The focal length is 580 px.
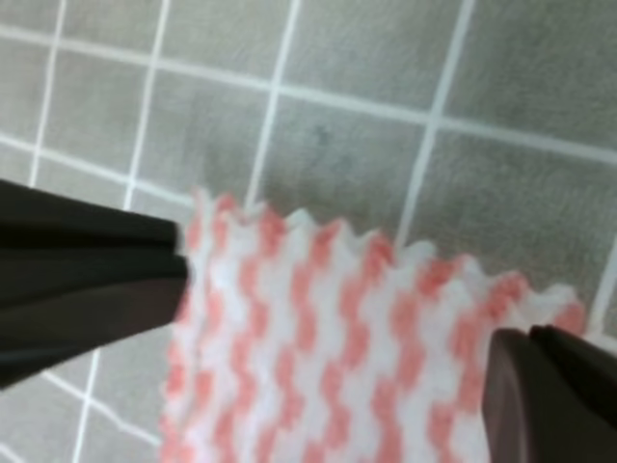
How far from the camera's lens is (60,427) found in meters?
0.215

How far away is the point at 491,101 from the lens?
0.138m

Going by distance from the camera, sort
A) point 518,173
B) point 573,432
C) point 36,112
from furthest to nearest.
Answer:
point 36,112 → point 518,173 → point 573,432

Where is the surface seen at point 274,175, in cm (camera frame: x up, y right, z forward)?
(2.1, -0.7, 16.6)

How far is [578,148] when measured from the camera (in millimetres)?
129

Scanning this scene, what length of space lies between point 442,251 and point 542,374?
0.059 metres

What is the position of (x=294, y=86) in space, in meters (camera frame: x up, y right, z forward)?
(0.045, -0.001, 0.162)

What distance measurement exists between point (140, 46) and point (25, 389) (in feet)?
0.440

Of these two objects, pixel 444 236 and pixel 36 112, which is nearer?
pixel 444 236

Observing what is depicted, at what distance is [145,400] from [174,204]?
0.216ft

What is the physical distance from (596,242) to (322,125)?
7.3 centimetres

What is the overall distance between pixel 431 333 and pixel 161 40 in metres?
0.121

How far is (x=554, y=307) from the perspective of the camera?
0.132 m

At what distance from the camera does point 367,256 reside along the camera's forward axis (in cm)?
15.2

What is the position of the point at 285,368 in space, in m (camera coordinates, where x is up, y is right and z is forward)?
(-0.034, -0.003, 0.164)

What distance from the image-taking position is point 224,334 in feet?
0.575

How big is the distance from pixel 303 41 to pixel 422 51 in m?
0.034

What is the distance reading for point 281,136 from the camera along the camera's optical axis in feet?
0.540

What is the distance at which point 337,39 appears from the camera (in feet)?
0.511

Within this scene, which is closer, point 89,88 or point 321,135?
point 321,135

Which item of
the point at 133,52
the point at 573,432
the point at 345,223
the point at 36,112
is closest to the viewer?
the point at 573,432

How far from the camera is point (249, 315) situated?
17.0 centimetres
